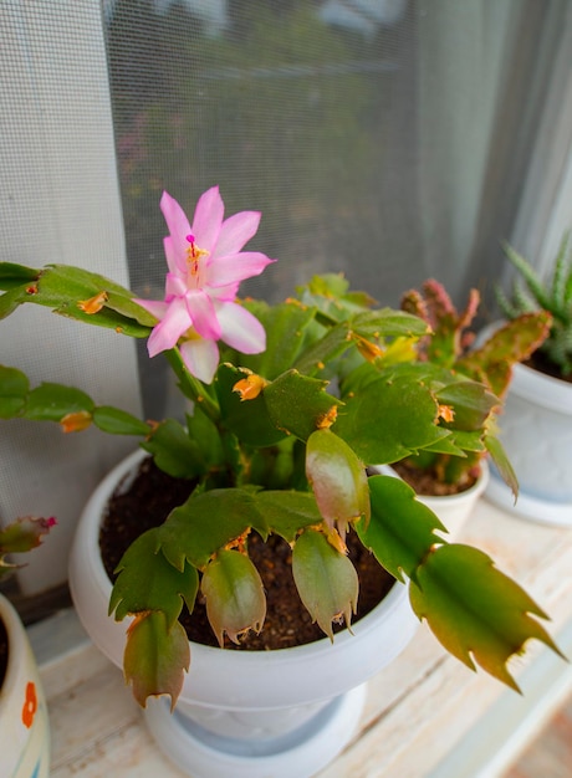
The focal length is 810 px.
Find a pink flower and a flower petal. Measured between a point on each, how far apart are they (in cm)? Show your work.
Pink flower: at (207, 283), depth ≈ 29.6 cm
Flower petal: at (236, 267), depth ≈ 29.5 cm
Gap in the image plane ≈ 1.2 cm
Depth gap = 29.6 - 29.5 = 0.1 cm
Distance = √(gap in the image plane² + depth gap²) = √(1.2² + 0.1²) = 1.2 cm
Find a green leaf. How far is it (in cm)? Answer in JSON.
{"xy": [475, 609], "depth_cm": 25.3}
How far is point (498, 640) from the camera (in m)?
0.246
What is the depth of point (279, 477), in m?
0.370
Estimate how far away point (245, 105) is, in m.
0.413
